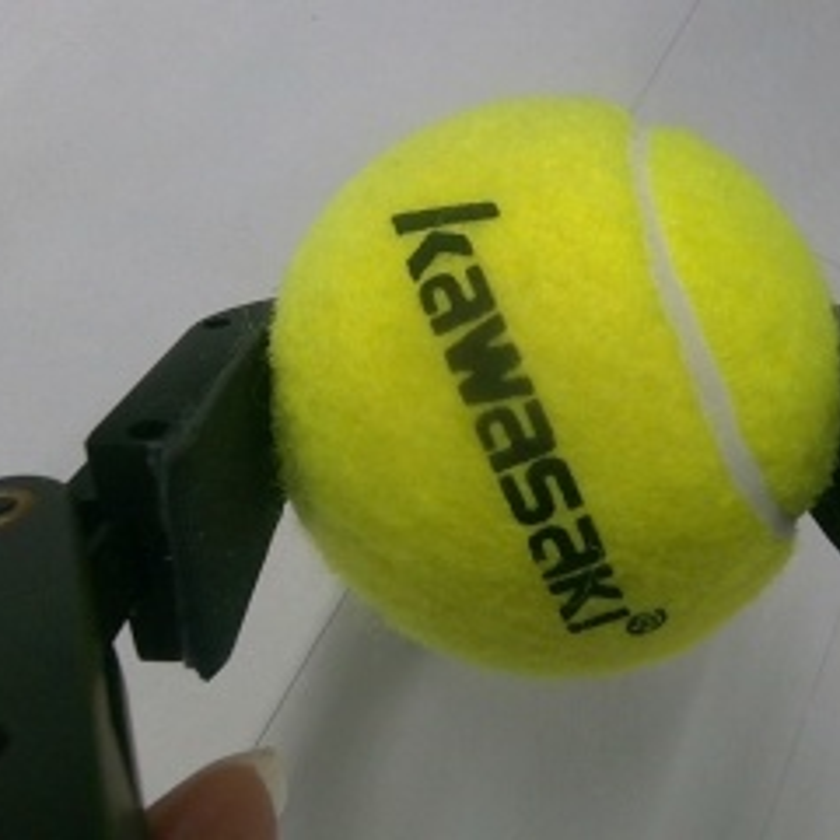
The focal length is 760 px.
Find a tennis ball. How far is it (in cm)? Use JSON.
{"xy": [558, 393], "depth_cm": 7.6}
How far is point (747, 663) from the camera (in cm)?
15.4
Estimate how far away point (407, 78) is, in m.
0.19
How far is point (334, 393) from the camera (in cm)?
8.3
